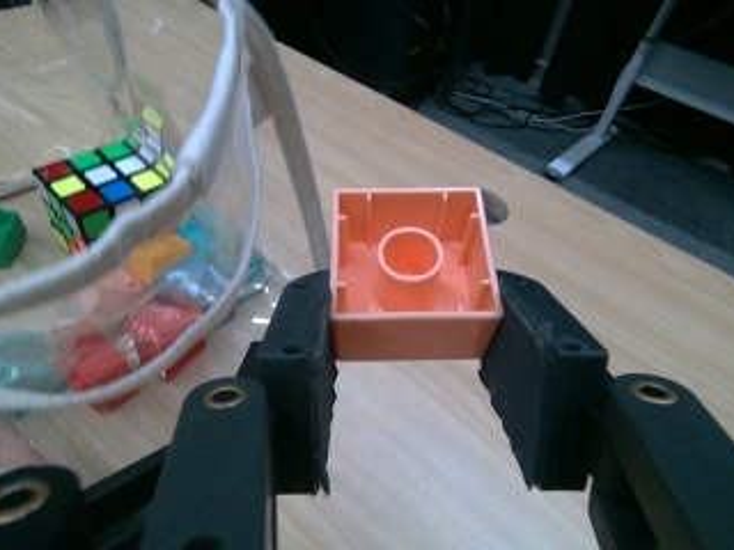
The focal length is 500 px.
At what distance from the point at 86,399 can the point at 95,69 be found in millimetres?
379

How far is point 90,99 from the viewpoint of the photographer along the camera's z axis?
17.57 inches

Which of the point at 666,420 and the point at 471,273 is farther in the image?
the point at 471,273

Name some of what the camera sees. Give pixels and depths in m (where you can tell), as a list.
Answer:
- cube [99,193]: 0.279 m
- orange brick [411,276]

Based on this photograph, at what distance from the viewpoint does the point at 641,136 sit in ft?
6.357

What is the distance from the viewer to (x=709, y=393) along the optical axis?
0.318 m

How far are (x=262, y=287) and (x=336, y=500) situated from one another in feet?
0.463

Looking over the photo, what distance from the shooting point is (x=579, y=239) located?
40.8 cm

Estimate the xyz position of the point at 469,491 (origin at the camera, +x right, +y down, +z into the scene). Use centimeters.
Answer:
(5.2, 11.0, 25.1)

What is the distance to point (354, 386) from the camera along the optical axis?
0.284 m

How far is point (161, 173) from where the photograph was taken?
0.299 metres

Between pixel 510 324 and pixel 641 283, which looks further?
pixel 641 283

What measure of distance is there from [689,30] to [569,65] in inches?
16.24

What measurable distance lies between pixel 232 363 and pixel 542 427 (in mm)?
234

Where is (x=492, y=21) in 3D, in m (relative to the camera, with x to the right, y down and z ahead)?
(0.516, -1.046, 2.049)

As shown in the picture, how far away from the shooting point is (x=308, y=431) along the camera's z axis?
0.241ft

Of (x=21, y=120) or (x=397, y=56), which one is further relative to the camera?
(x=397, y=56)

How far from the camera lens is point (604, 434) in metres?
0.068
